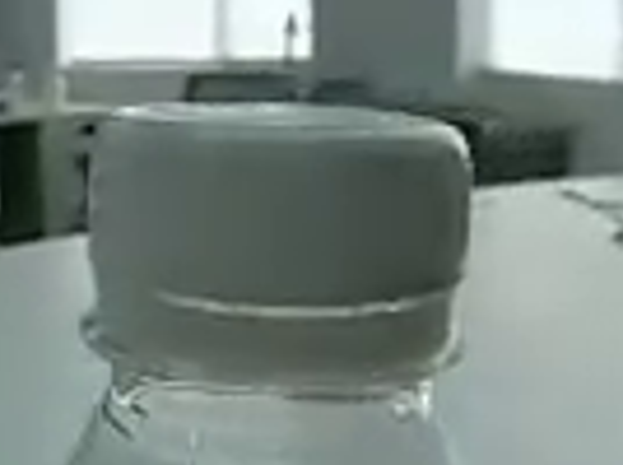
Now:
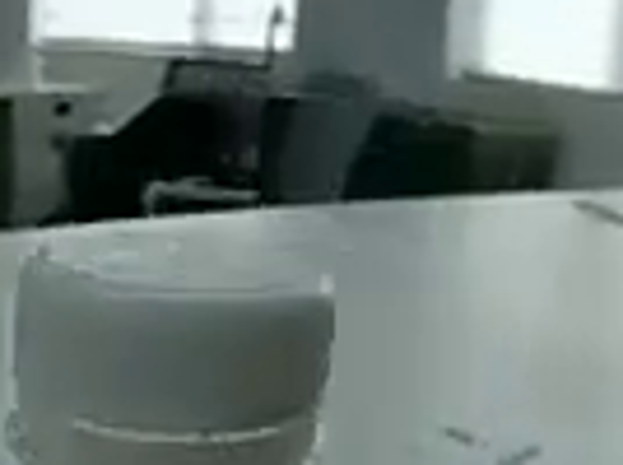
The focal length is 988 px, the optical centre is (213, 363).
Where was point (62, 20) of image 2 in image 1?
[85, 42]
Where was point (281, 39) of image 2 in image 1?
[298, 48]
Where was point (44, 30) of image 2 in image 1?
[68, 52]
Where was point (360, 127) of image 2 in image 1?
hidden
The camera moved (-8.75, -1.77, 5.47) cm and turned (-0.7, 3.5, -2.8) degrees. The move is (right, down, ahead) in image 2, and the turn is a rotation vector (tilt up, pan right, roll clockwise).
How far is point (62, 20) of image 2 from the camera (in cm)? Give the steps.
In image 1: (85, 42)
Lens distortion: too large to triangulate
Estimated depth: about 426.3 cm
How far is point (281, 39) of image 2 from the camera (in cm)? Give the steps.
In image 1: (298, 48)
Lens distortion: too large to triangulate
Estimated depth: about 333.6 cm
